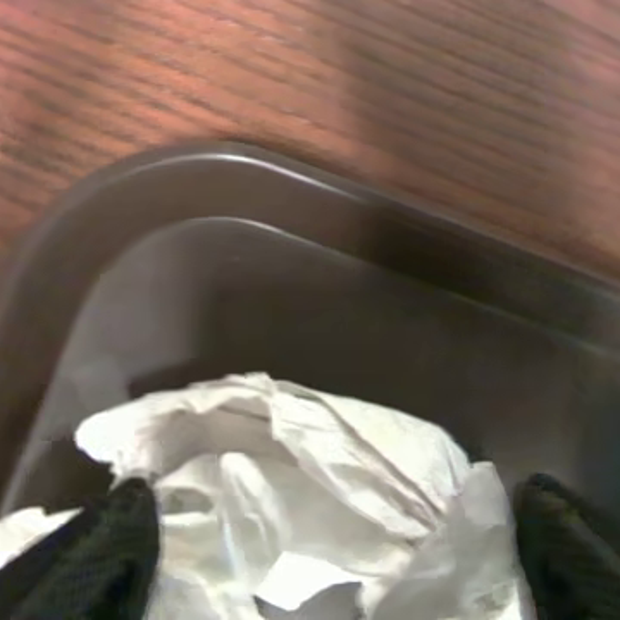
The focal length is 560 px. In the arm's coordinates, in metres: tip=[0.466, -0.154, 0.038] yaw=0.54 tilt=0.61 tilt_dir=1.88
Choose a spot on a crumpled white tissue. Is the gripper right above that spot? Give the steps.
Crumpled white tissue: pixel (295, 455)
Where the gripper would land: (314, 492)
Gap right in the picture ≈ -0.003 m
Gap up in the picture ≈ 0.007 m
Picture right, in the arm's axes = (cos(yaw), sin(yaw)) = (cos(0.54), sin(0.54)) = (0.858, 0.514)
Picture up, in the arm's axes = (-sin(yaw), cos(yaw)) = (-0.514, 0.858)
Move = gap right × picture right + gap up × picture up = -0.003 × (0.858, 0.514) + 0.007 × (-0.514, 0.858) = (-0.006, 0.004) m
Goal = tip + move = (0.466, -0.154) + (-0.006, 0.004) = (0.460, -0.150) m
Distance to move = √((-0.006)² + 0.004²) = 0.007 m
Lined up (within 0.02 m)? 0.007 < 0.02, so yes
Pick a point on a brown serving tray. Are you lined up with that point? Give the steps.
Brown serving tray: pixel (345, 207)
Where the gripper would land: (314, 492)
Gap right in the picture ≈ 0.009 m
Gap up in the picture ≈ 0.064 m
Picture right, in the arm's axes = (cos(yaw), sin(yaw)) = (cos(0.54), sin(0.54)) = (0.858, 0.514)
Picture up, in the arm's axes = (-sin(yaw), cos(yaw)) = (-0.514, 0.858)
Move = gap right × picture right + gap up × picture up = 0.009 × (0.858, 0.514) + 0.064 × (-0.514, 0.858) = (-0.025, 0.060) m
Goal = tip + move = (0.466, -0.154) + (-0.025, 0.060) = (0.441, -0.094) m
Distance to move = √((-0.025)² + 0.060²) = 0.065 m
Lined up (within 0.02 m)? 0.065 ≥ 0.02, so no
